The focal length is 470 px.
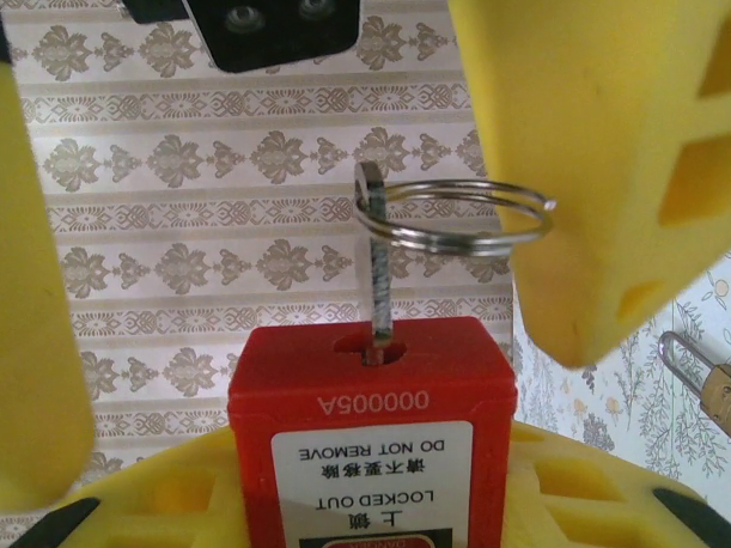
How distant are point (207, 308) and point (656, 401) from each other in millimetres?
518

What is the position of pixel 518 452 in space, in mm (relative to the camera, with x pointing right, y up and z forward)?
(24, -29, 74)

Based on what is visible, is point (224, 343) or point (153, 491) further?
point (224, 343)

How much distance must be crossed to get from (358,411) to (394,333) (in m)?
0.02

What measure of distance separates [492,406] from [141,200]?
643mm

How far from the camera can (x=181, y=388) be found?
636mm

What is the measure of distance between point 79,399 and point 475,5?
0.273 feet

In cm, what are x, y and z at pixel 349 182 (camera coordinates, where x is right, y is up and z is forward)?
(-2.1, 12.1, 61.6)

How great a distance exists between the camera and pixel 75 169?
23.85 inches

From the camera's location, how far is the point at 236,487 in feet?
0.22

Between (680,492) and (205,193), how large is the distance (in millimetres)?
621

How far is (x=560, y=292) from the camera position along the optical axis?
6.4 cm

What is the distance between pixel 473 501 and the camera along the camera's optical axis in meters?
0.07

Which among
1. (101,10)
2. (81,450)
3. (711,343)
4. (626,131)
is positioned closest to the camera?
(626,131)

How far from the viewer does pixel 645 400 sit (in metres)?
0.32

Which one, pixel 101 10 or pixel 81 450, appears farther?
pixel 101 10

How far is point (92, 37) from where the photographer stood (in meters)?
0.59

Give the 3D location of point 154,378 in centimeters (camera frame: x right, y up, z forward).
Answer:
(-28.8, -14.3, 63.4)

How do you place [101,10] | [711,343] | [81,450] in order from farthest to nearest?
[101,10], [711,343], [81,450]

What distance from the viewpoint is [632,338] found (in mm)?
334

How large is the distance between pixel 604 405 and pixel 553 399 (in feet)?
0.33

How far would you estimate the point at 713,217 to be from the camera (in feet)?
0.17

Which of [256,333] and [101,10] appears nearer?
[256,333]
